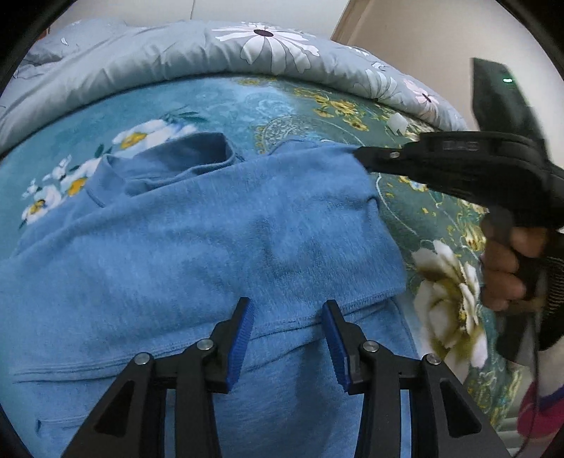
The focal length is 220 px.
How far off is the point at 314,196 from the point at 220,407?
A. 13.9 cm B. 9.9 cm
A. 13.9 cm
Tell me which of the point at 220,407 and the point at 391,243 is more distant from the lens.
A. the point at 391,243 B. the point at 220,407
A. the point at 391,243
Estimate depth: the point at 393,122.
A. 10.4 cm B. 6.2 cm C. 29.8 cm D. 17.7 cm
C. 29.8 cm
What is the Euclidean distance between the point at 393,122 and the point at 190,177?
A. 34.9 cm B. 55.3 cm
A. 34.9 cm
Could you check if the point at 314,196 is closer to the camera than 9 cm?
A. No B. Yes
A. No
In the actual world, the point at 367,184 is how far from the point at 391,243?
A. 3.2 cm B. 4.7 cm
B. 4.7 cm
